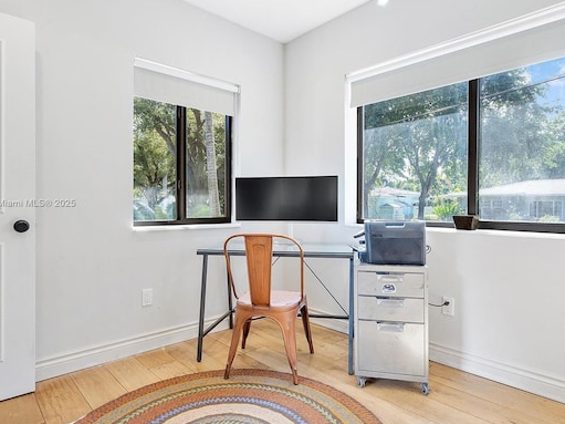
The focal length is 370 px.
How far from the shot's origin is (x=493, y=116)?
2.25 m

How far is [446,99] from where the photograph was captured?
8.08ft

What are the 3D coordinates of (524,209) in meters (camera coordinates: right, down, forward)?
(1.42, -0.01, 2.12)

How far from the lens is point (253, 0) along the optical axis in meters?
2.67

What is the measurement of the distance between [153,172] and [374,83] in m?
1.78

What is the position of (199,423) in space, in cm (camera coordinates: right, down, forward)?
(-38, 96, 170)

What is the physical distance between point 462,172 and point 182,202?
6.62ft

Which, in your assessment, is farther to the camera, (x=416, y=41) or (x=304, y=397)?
(x=416, y=41)

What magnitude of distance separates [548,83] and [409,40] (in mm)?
883

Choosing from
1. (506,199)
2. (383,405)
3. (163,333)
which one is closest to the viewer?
(383,405)

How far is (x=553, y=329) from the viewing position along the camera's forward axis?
190cm

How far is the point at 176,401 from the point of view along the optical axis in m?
1.90

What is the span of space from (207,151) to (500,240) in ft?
7.18

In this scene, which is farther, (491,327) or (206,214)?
(206,214)

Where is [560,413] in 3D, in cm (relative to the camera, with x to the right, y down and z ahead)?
(134, 97, 177)

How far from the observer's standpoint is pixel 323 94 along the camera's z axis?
3.08m

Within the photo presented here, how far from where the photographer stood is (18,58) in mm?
1907

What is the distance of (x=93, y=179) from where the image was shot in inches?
90.1

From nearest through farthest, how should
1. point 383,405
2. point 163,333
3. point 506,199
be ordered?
point 383,405 < point 506,199 < point 163,333

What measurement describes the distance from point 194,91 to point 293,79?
978 millimetres

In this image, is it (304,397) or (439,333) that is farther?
(439,333)

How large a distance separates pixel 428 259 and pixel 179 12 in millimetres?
2486

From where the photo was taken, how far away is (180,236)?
273cm
